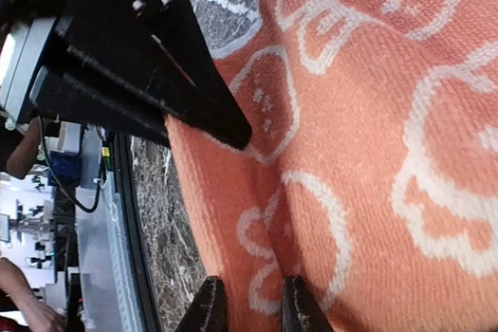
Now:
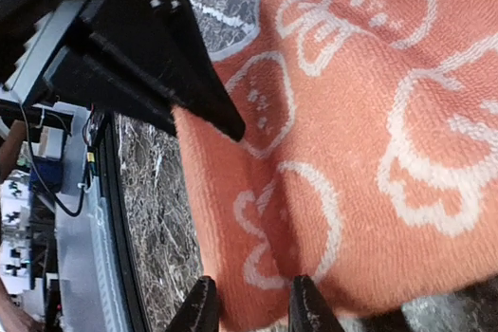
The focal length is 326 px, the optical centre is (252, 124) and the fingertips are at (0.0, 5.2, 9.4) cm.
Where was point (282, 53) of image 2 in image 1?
[284, 48]
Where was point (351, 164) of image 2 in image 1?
[361, 179]
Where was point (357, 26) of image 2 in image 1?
[366, 14]
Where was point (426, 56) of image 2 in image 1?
[449, 48]
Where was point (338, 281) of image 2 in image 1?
[346, 311]
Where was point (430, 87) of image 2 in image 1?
[455, 91]
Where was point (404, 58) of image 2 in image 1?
[423, 52]
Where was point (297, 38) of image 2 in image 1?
[298, 31]
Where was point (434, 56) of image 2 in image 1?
[460, 48]
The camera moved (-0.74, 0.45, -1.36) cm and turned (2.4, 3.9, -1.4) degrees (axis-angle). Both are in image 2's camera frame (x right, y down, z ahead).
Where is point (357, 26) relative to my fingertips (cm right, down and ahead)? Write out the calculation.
Match in image 1: (366, 14)
Lens distortion: too large to triangulate
Depth ≈ 10.2 cm
Right of the camera ≈ 3.5 cm
Down from the camera ≈ -3.3 cm
Offset = (right, down, depth) − fingertips = (3.5, -3.3, 10.2) − (0.0, 5.2, 9.4) = (3.5, -8.5, 0.8) cm
If I closed now, would that point be between the fingertips? no
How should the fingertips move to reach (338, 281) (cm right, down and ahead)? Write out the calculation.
Match in image 1: (346, 311)
Lens distortion: too large to triangulate
Depth ≈ 8.7 cm
Right of the camera ≈ 2.6 cm
Down from the camera ≈ 4.6 cm
Offset = (right, down, depth) − fingertips = (2.6, 4.6, 8.7) − (0.0, 5.2, 9.4) = (2.6, -0.6, -0.7) cm
If I closed now, would that point be between the fingertips? maybe
